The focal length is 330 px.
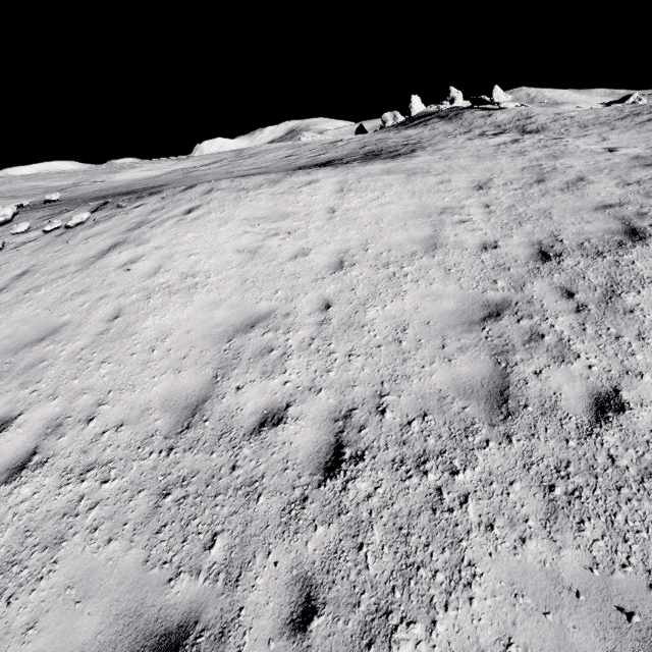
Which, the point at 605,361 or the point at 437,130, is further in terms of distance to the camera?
the point at 437,130

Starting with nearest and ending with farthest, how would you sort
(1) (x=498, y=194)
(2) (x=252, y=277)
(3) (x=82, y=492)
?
(3) (x=82, y=492)
(2) (x=252, y=277)
(1) (x=498, y=194)

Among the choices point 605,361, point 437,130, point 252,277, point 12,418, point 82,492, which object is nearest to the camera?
point 82,492

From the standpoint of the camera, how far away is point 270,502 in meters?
3.53

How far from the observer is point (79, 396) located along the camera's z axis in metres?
4.98

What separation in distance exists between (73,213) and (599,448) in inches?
576

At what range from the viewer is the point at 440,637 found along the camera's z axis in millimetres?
2557

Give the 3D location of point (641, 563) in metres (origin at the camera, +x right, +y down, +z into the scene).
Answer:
(2.63, 1.98, 2.72)

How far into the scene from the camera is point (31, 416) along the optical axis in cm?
486

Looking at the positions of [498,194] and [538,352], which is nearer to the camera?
[538,352]

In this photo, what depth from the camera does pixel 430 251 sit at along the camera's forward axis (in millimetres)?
7031

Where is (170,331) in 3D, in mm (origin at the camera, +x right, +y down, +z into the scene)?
(-2781, 100, 5836)

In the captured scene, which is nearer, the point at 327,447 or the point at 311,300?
the point at 327,447

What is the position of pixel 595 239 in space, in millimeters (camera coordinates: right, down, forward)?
(5654, -1806, 6840)

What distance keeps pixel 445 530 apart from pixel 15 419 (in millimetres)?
6055

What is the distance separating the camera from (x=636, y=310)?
16.5 ft

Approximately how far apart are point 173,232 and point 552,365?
8.73 metres

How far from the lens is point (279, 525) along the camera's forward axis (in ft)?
11.0

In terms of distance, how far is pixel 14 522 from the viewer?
148 inches

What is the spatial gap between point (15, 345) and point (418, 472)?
24.5 feet

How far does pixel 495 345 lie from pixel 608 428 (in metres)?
1.58

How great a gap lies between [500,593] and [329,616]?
1438 millimetres

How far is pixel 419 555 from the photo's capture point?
2.98 metres
